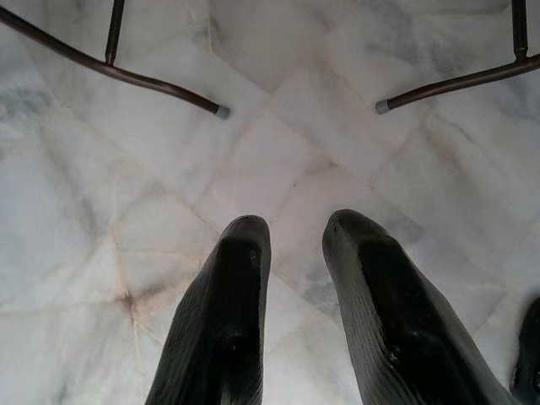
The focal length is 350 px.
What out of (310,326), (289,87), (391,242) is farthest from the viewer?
(289,87)

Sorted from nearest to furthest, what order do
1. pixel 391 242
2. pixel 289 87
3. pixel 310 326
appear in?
pixel 391 242
pixel 310 326
pixel 289 87

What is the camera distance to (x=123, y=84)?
79.9cm

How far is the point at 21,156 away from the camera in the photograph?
79.4cm

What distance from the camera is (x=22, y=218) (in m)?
0.758

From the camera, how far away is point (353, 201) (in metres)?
0.679

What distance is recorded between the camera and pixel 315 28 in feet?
2.590

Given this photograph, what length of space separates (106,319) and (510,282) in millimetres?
784

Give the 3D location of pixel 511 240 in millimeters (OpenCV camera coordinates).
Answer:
(452, 74, 647)

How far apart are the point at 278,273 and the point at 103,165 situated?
0.450 meters

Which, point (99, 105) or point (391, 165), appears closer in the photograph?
point (391, 165)

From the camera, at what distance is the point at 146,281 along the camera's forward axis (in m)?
0.692

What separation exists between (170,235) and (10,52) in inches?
24.84

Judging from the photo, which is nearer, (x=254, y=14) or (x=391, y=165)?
(x=391, y=165)

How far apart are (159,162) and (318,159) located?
1.111 ft

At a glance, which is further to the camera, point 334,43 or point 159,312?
point 334,43

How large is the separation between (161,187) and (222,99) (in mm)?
231

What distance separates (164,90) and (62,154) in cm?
31.4

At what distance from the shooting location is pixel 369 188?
68.0 centimetres

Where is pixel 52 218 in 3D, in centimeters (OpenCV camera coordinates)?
(-48.2, 3.7, 74.5)

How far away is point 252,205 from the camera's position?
2.283 feet

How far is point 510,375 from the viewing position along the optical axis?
0.622 m

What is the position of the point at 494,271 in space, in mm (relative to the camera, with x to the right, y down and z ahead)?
(417, 131, 642)
